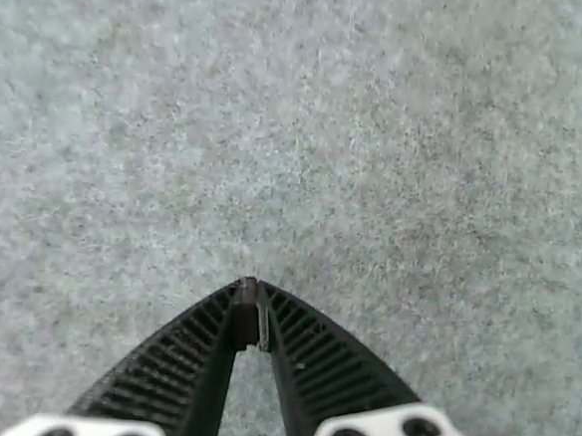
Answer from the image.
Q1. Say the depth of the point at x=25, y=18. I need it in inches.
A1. 5.6 in.

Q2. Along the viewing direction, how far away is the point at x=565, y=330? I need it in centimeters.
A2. 16.2 cm.

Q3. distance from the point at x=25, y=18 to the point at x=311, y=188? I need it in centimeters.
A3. 10.7 cm.

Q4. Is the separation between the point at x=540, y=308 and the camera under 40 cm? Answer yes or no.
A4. Yes.

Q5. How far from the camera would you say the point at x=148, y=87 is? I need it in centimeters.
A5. 14.6 cm.

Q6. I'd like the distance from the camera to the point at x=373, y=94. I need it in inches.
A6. 6.2 in.

